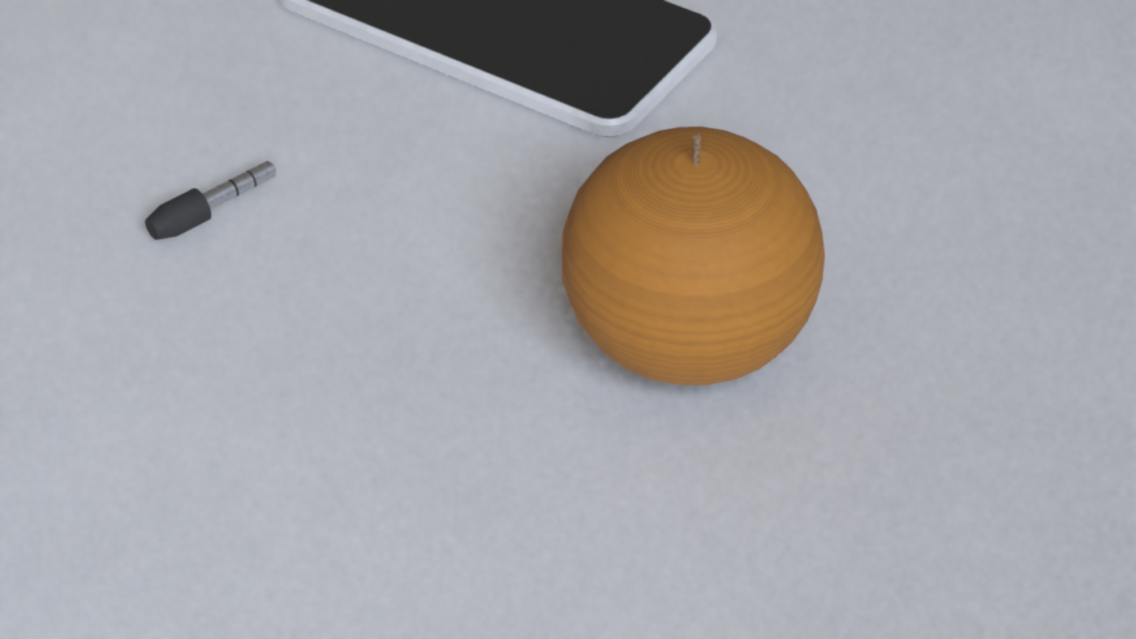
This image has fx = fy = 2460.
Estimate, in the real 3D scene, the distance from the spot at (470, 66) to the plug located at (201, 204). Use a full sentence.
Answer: The 3D distance between the spot at (470, 66) and the plug located at (201, 204) comes to 120 mm.
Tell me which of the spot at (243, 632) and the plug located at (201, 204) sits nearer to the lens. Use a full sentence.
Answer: Out of the spot at (243, 632) and the plug located at (201, 204), closest to the camera is the spot at (243, 632).
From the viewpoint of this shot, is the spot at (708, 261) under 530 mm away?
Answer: No.
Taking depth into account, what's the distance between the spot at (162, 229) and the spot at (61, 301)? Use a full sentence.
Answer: The 3D distance between the spot at (162, 229) and the spot at (61, 301) comes to 43 mm.
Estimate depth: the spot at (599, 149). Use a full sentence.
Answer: The camera is separated from the spot at (599, 149) by 879 mm.
